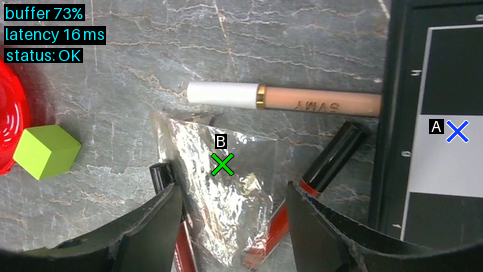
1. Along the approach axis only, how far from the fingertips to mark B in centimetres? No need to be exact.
2
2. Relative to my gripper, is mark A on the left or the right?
right
